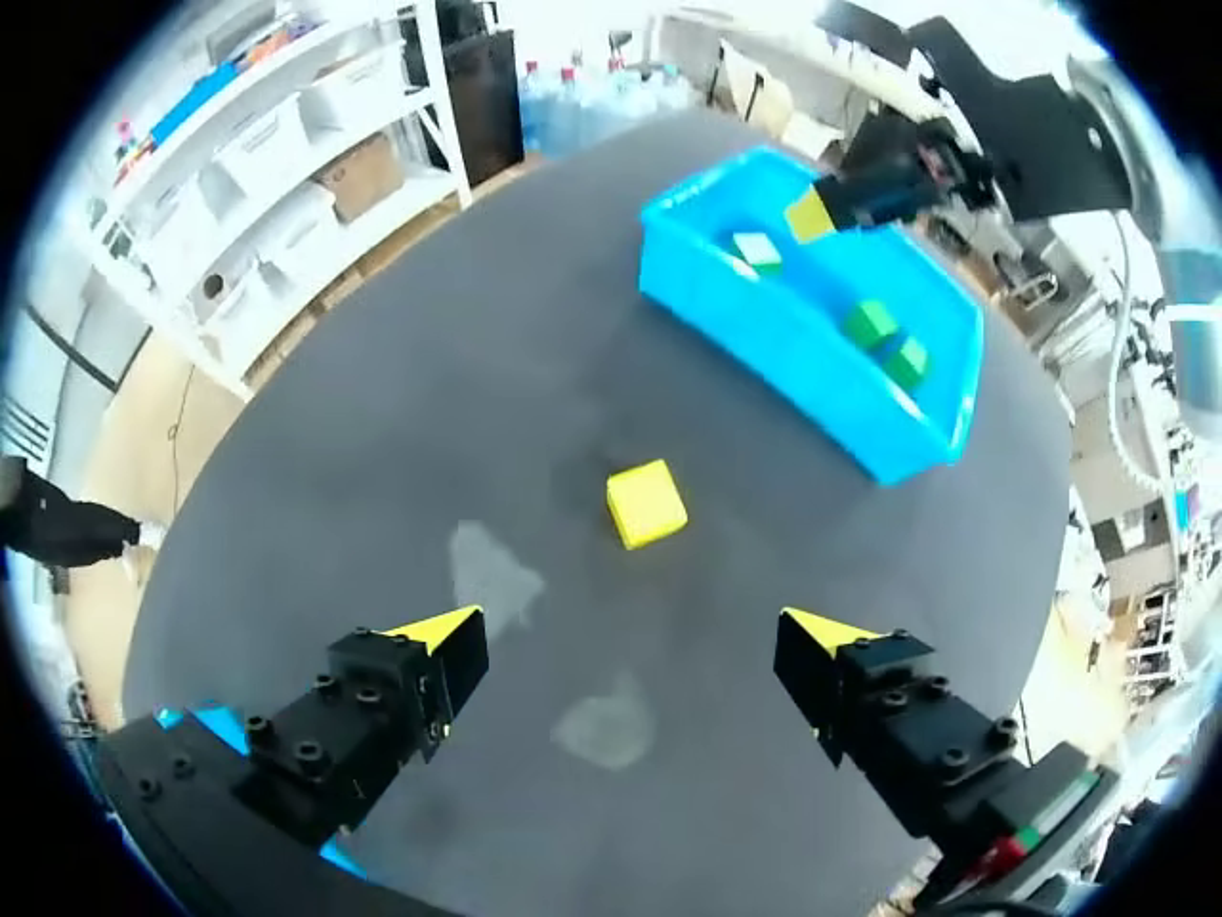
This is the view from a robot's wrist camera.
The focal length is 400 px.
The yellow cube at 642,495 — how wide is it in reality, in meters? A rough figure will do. Something like 0.03 m.
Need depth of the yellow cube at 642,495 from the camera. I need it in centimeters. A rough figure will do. About 19 cm from the camera.
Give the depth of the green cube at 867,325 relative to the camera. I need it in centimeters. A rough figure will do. 24 cm or so.
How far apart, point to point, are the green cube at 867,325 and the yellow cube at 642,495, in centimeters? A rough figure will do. Approximately 21 cm.
